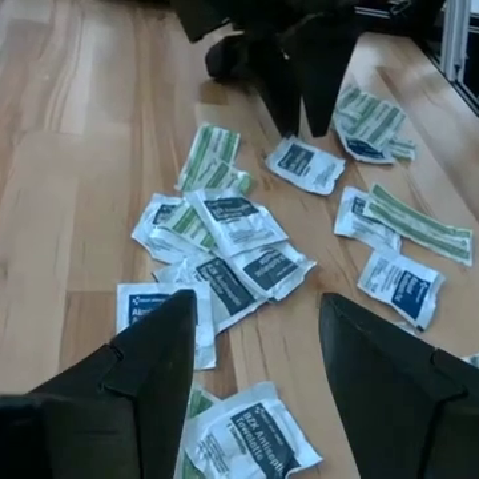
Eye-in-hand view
Euclidean distance to the blue label seen at 413,288 from fingertips	20.8 centimeters
planar gripper move to the white pad packet seen at 244,438	left by 0.1 centimeters, down by 9.8 centimeters
the pale green-striped strip packet seen at 439,237 offset left or right of the jaws	right by 15.1 centimeters
TCP to the pale green-striped strip packet seen at 439,237 along tool axis	20.9 centimeters
depth reading for the white pad packet seen at 244,438	20.0 centimeters
